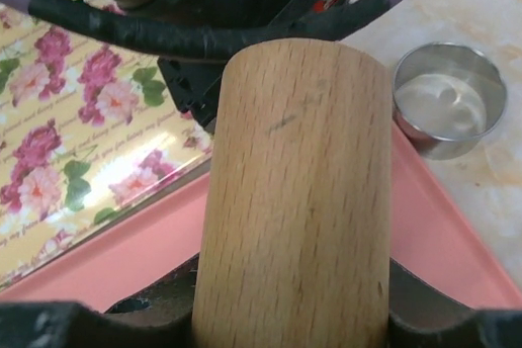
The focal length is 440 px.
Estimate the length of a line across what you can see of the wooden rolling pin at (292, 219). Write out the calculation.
Physical size ≈ 3.2 cm
Endpoints: (206, 217), (389, 222)
Size in pixels = √((389 - 206)² + (222 - 217)²) = 183 px
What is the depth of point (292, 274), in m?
0.066
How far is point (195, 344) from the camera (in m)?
0.069
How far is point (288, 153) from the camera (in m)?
0.071
